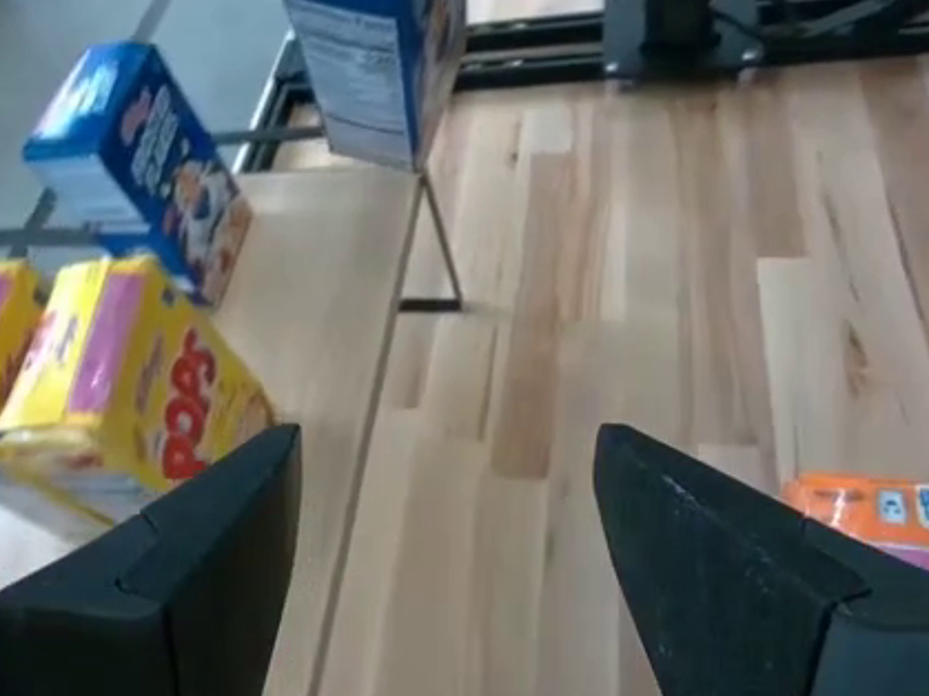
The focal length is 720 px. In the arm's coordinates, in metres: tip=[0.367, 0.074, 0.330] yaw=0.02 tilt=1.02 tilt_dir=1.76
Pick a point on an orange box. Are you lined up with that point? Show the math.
Orange box: at (923, 519)
Going straight down, the gripper lands: below the image
Offset right in the image ≈ 0.146 m
Offset up in the image ≈ 0.060 m
Image right, in the arm's axes = (cos(yaw), sin(yaw)) = (cos(0.02), sin(0.02)) = (1.000, 0.020)
Image up, in the arm's axes = (-sin(yaw), cos(yaw)) = (-0.020, 1.000)
Move = offset right × image right + offset up × image up = 0.146 × (1.000, 0.020) + 0.060 × (-0.020, 1.000) = (0.145, 0.063) m
Target = tip + move = (0.367, 0.074) + (0.145, 0.063) = (0.512, 0.137) m
Length of the move = √(0.145² + 0.063²) = 0.158 m
Lined up (within 0.02 m)? 0.158 ≥ 0.02, so no
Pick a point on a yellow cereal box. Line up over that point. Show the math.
Yellow cereal box: at (138, 402)
Going straight down, the gripper lands: below the image
Offset right in the image ≈ -0.124 m
Offset up in the image ≈ 0.080 m
Image right, in the arm's axes = (cos(yaw), sin(yaw)) = (cos(0.02), sin(0.02)) = (1.000, 0.020)
Image up, in the arm's axes = (-sin(yaw), cos(yaw)) = (-0.020, 1.000)
Move = offset right × image right + offset up × image up = -0.124 × (1.000, 0.020) + 0.080 × (-0.020, 1.000) = (-0.126, 0.078) m
Target = tip + move = (0.367, 0.074) + (-0.126, 0.078) = (0.241, 0.152) m
Length of the move = √((-0.126)² + 0.078²) = 0.148 m
Lined up already (within 0.02 m)? 0.148 ≥ 0.02, so no
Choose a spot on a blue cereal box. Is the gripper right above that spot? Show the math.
Blue cereal box: at (375, 5)
Going straight down, the gripper lands: below the image
Offset right in the image ≈ -0.021 m
Offset up in the image ≈ 0.179 m
Image right, in the arm's axes = (cos(yaw), sin(yaw)) = (cos(0.02), sin(0.02)) = (1.000, 0.020)
Image up, in the arm's axes = (-sin(yaw), cos(yaw)) = (-0.020, 1.000)
Move = offset right × image right + offset up × image up = -0.021 × (1.000, 0.020) + 0.179 × (-0.020, 1.000) = (-0.025, 0.179) m
Target = tip + move = (0.367, 0.074) + (-0.025, 0.179) = (0.342, 0.253) m
Length of the move = √((-0.025)² + 0.179²) = 0.181 m
Lined up (within 0.02 m)? 0.181 ≥ 0.02, so no
